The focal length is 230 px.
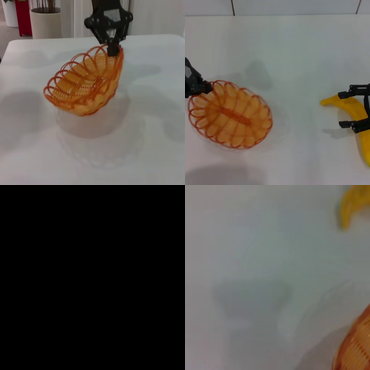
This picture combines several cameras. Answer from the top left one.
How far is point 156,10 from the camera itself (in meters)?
1.104

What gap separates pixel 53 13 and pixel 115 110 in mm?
1626

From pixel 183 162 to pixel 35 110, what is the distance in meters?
0.260

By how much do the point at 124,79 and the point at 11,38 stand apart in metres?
2.406

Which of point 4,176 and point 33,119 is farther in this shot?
point 33,119

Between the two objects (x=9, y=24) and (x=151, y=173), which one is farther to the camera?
(x=9, y=24)

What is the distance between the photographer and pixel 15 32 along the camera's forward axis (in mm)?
2835

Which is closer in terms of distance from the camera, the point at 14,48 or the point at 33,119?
the point at 33,119

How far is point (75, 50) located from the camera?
706 mm

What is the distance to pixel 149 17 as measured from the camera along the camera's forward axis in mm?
1192

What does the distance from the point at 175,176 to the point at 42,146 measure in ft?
0.616

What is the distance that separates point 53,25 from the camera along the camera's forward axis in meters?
1.926

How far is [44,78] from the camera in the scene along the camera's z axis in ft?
1.769

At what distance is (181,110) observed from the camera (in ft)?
1.420

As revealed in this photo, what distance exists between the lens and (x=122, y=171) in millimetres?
307

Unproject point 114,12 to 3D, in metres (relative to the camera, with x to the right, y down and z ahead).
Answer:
(0.038, -0.139, 0.408)

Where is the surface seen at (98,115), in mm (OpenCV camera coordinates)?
(11, 41, 416)

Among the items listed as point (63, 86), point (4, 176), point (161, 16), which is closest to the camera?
point (4, 176)

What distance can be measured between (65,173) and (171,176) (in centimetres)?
13.5

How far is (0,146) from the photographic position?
0.346 m

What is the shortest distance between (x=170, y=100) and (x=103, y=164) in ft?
0.709

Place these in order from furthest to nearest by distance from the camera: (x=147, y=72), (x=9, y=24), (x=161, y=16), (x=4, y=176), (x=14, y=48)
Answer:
(x=9, y=24), (x=161, y=16), (x=14, y=48), (x=147, y=72), (x=4, y=176)

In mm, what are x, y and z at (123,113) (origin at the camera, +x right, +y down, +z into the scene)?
(56, 38, 421)
